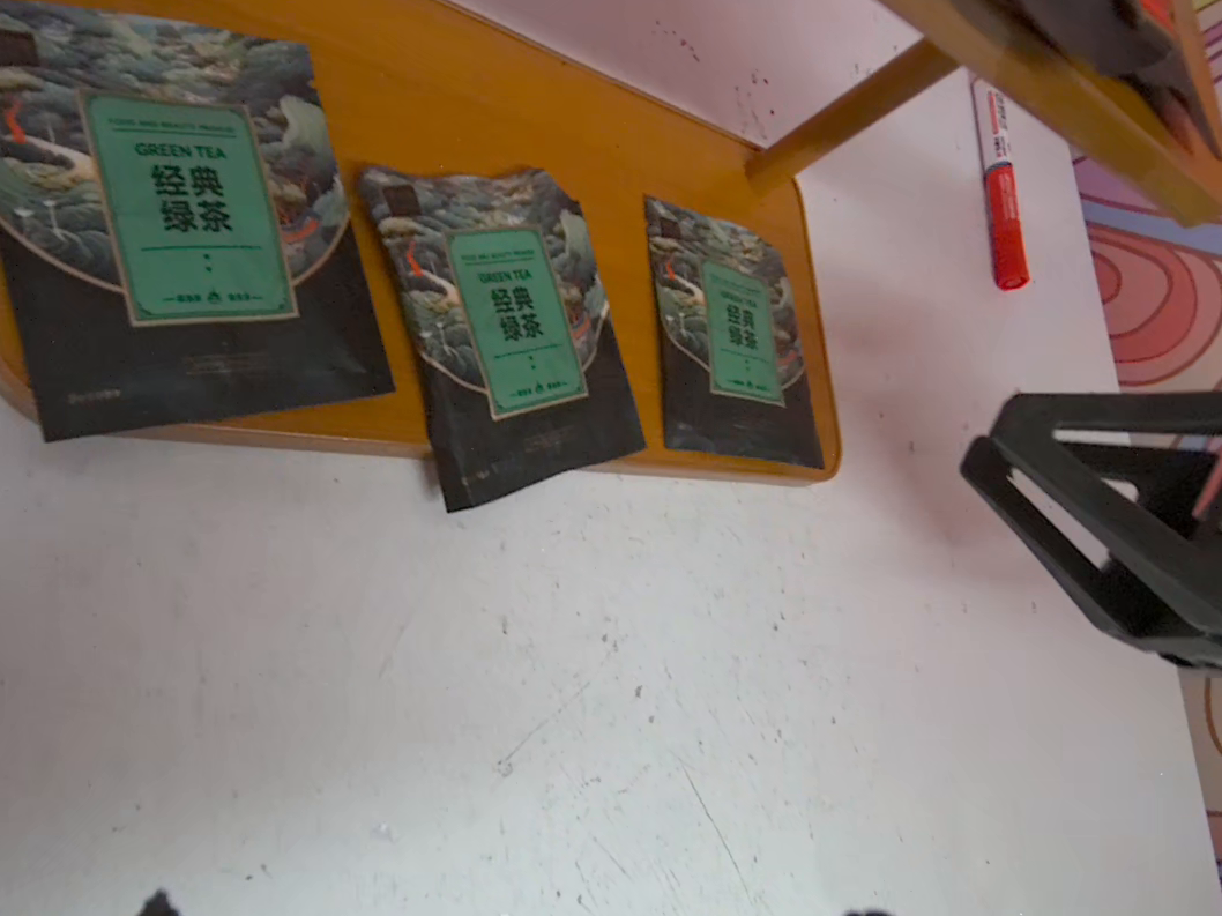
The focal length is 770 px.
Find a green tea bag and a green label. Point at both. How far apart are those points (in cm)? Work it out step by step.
Green tea bag: at (735, 373), depth ≈ 27.9 cm
Green label: at (180, 162), depth ≈ 17.5 cm
Gap in the image plane ≈ 15.8 cm
Depth gap = 27.9 − 17.5 = 10.4 cm
Distance = √(gap in the image plane² + depth gap²) = √(15.8² + 10.4²) = 18.9 cm
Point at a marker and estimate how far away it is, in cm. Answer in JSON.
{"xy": [989, 133], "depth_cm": 49.9}
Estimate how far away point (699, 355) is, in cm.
27.3
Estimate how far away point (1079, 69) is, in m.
0.148
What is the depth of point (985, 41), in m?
0.132
